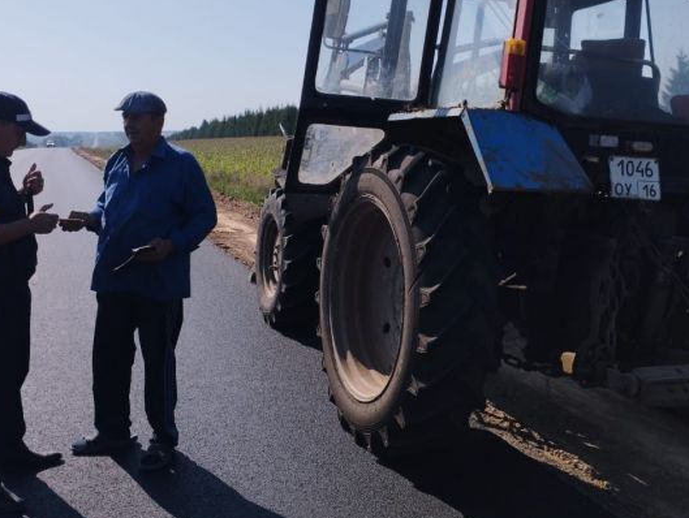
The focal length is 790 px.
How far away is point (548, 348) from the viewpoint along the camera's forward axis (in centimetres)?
383

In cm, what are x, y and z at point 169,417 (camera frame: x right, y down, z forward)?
(-84, 76, 382)

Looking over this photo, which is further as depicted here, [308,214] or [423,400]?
[308,214]

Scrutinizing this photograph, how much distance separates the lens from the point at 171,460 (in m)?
3.74

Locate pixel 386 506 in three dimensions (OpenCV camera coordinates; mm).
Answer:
(174, 1042, 3377)

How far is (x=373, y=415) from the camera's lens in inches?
144

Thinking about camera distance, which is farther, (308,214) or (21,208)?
(308,214)

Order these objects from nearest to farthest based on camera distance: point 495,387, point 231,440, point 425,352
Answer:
point 425,352 → point 231,440 → point 495,387

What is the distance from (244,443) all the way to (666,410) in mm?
2392

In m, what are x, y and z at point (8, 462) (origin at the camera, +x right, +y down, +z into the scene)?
(-1.54, 0.94, 3.64)

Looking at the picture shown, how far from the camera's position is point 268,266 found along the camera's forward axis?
6.55 meters

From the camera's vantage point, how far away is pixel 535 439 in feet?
13.6

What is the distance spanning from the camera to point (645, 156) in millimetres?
3725

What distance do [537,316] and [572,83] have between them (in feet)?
3.72

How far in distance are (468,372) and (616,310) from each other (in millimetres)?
755

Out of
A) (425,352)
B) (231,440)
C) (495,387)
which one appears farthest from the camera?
(495,387)

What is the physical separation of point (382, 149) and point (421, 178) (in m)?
0.59

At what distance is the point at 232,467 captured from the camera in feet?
12.3

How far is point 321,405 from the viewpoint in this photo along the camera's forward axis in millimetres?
4561

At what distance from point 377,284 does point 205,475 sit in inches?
51.7

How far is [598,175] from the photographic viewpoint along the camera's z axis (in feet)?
11.8

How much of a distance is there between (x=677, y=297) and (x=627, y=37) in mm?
1343
